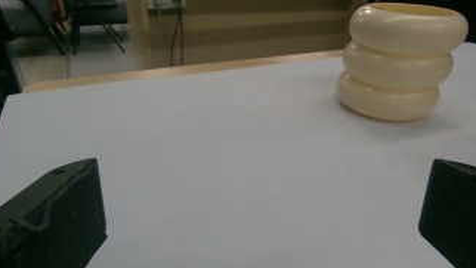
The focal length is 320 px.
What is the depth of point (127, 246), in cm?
18.4
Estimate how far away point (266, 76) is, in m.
0.440
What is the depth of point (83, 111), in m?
0.330
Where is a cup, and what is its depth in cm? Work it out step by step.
Pixel: (402, 59)
Endpoints: (345, 48), (450, 72)
Size in the image = √((450 - 345)² + (72 - 48)²) = 108 px
Actual size ≈ 10.1 cm
Distance = focal length × actual size / size in the image = 320 × 10.1 / 108 = 29.9 cm
